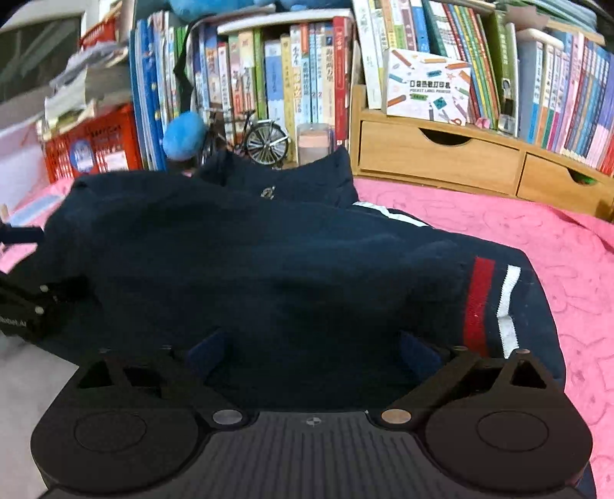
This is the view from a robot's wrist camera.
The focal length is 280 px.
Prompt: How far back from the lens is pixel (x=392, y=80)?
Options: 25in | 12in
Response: 12in

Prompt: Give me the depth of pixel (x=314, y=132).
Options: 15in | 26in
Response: 15in

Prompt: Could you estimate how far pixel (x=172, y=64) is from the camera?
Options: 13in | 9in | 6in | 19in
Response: 13in

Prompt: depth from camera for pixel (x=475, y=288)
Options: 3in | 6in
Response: 6in

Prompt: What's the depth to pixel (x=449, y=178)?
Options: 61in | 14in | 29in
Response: 14in

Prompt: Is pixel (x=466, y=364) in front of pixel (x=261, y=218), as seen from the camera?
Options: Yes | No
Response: Yes

